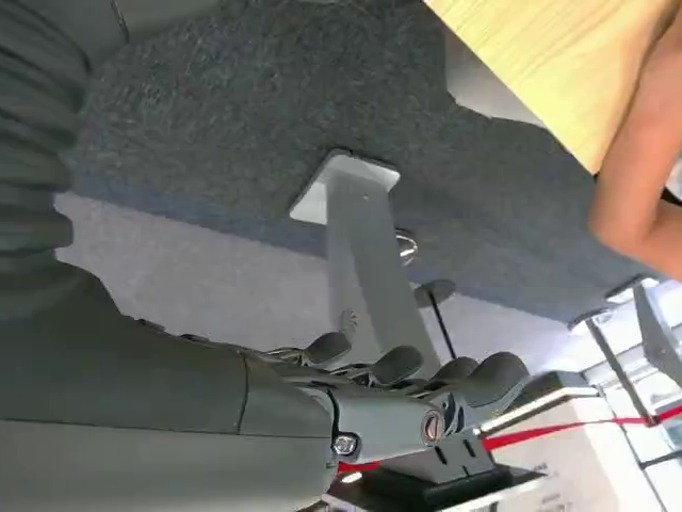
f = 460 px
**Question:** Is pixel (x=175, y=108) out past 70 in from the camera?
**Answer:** Nope.

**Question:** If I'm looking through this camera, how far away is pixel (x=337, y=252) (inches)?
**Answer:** Maybe 55.1 in.

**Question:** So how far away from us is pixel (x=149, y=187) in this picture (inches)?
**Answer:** I'd say 55.1 in.

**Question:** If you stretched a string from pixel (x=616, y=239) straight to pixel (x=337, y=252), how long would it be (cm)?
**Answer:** The distance is about 90.4 cm.

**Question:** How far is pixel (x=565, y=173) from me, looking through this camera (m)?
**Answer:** The camera is 1.849 m from pixel (x=565, y=173).

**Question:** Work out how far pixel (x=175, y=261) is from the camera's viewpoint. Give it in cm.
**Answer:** Close to 170.7 cm.

